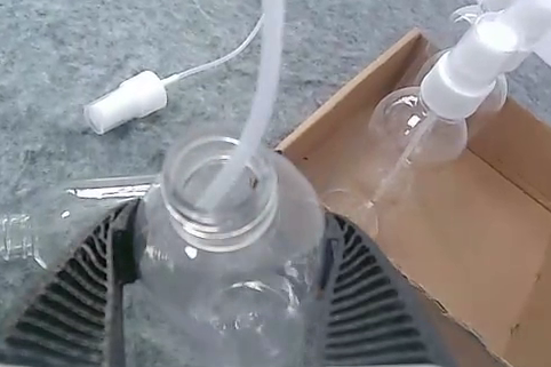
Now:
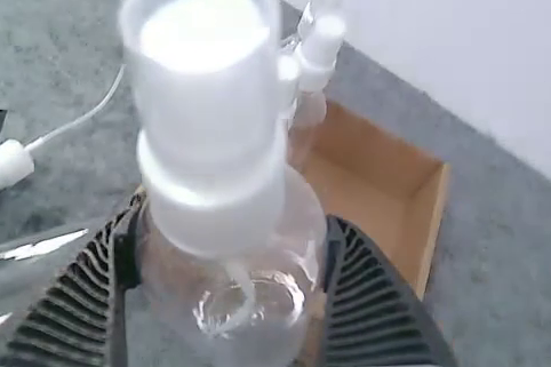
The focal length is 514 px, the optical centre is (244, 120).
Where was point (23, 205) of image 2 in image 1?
[151, 139]
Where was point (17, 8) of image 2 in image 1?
out of view
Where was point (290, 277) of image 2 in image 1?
moved
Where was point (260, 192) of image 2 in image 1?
moved
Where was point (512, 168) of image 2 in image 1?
out of view
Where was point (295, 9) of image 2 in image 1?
out of view
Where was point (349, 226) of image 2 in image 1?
on the gripper
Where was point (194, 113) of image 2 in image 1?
moved
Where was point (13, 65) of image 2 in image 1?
out of view
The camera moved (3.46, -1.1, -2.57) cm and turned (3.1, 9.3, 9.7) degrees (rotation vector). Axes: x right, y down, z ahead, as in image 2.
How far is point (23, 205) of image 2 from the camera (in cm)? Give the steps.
In image 1: (151, 139)
Lens distortion: small
Without the rotation = (151, 139) rotated by (-3.1, -9.3, -9.7) degrees = (68, 192)
Disparity in x = 68 − 23 = 45 px
Pixels from centre = 68 − 244 = -176 px
Depth = (focal length × move right − pixels from centre × move ahead) ÷ disparity = (514 × 3.46 − (-176) × (-2.57)) ÷ 45 = (1778.44 − 452.32) ÷ 45 = 1326.12 ÷ 45 = 29.5 cm
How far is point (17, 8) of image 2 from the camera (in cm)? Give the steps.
In image 1: out of view, so can't triangulate
Estimated depth ≈ 41.8 cm
